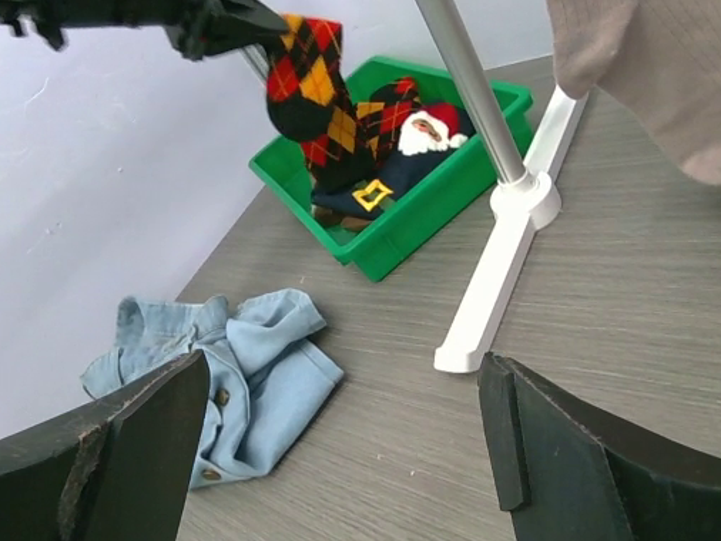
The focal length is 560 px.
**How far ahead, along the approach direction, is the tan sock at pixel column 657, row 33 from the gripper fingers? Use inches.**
8.8

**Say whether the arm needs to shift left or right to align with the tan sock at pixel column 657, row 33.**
right

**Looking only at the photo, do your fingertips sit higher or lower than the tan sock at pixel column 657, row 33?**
lower

